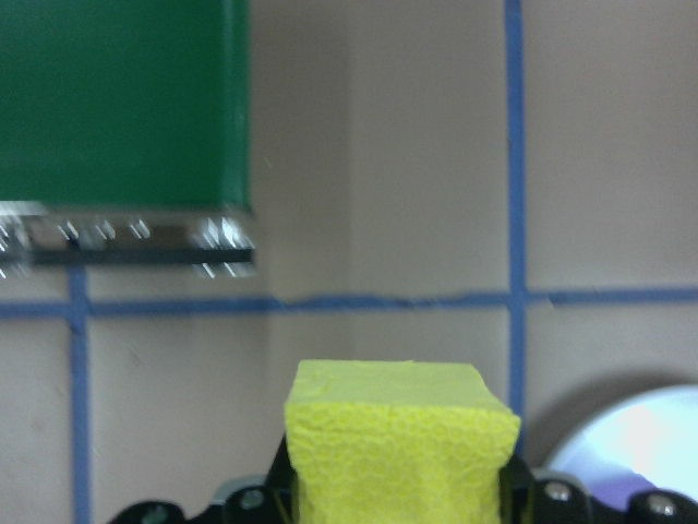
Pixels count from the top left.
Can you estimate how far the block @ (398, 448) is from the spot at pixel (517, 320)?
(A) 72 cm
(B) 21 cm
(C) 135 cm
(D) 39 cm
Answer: (B) 21 cm
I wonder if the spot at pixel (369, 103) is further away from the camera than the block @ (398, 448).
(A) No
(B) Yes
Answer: (B) Yes
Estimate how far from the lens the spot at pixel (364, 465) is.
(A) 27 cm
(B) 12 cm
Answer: (B) 12 cm
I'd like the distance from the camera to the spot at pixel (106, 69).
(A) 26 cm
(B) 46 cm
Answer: (A) 26 cm
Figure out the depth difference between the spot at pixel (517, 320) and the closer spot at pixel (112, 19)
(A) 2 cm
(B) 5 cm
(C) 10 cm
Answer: (B) 5 cm
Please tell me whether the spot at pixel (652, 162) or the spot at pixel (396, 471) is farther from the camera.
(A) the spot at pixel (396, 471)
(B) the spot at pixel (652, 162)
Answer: (B) the spot at pixel (652, 162)
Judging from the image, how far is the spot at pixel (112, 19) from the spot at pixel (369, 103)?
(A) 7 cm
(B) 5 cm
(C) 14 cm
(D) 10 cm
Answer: (C) 14 cm
